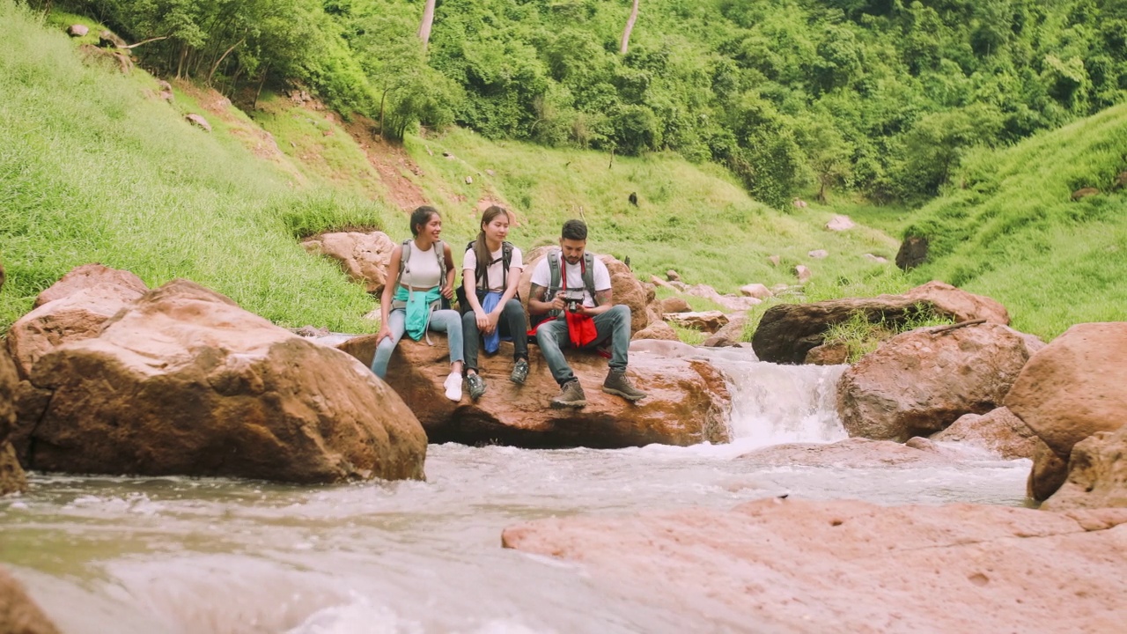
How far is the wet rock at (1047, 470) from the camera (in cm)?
577.0
